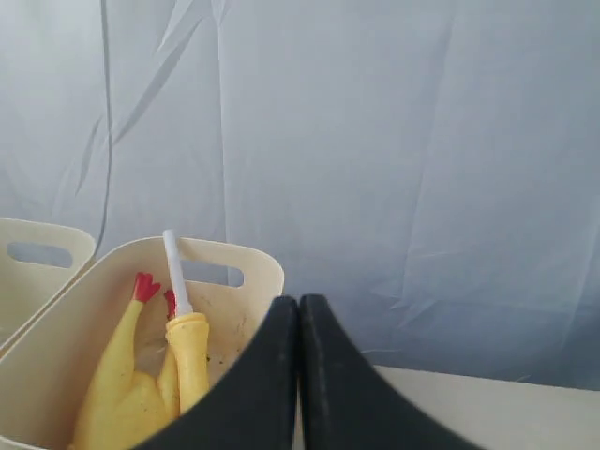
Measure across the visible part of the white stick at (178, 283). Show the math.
True size ≈ 8.8 cm
Opposite edges: (170, 230), (184, 314)
Apparent size = sqrt((184 - 170)^2 + (314 - 230)^2) = 85 px
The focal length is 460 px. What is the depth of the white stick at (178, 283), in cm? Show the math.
Depth = focal length * true size / apparent size = 460 * 8.8 / 85 = 47.6 cm
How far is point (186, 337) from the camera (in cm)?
42.7
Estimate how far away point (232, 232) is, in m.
0.624
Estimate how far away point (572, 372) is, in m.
0.661
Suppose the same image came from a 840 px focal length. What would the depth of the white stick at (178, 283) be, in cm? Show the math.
Depth = focal length * true size / apparent size = 840 * 8.8 / 85 = 87.0 cm
